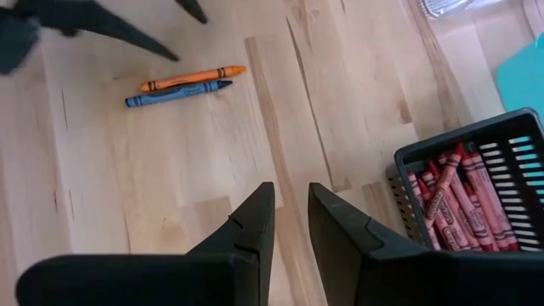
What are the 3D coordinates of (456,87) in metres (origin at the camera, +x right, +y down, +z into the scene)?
(0.173, -0.058, 0.254)

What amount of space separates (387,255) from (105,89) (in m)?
0.26

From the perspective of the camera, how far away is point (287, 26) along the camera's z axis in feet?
0.84

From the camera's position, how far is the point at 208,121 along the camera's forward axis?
9.52 inches

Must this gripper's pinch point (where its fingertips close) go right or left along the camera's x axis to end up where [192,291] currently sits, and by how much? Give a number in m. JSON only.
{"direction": "left", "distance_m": 0.020}

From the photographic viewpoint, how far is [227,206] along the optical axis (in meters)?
0.23

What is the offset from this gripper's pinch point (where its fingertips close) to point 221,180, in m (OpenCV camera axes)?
(-0.051, 0.007, 0.126)

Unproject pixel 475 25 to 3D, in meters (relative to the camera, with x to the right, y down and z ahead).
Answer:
(0.198, -0.120, 0.263)

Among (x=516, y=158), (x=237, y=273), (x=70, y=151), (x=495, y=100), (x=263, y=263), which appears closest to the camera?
(x=237, y=273)

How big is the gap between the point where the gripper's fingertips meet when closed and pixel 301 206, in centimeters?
13.1

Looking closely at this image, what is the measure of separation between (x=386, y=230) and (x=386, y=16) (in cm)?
25.6

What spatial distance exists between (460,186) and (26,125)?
0.37 m

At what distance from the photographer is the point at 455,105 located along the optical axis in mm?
252

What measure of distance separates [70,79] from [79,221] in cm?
12.4

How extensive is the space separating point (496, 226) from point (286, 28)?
0.25 metres

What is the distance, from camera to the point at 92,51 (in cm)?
24.6

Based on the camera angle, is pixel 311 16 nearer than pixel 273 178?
No

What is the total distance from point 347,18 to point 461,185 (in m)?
0.18

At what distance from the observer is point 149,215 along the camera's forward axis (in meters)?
0.23

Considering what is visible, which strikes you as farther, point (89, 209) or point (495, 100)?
point (495, 100)

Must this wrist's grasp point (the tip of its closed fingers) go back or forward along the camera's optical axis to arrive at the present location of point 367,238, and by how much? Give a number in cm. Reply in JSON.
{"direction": "back", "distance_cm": 4.4}

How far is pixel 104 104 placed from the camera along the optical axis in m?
0.24

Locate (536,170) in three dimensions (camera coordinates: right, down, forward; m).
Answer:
(0.197, 0.014, 0.203)

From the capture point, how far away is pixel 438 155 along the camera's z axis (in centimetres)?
23.6

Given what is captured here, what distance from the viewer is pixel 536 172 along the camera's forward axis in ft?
0.67

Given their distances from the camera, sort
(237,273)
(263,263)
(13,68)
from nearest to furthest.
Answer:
(237,273), (263,263), (13,68)

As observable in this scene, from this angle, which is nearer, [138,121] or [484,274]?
[484,274]
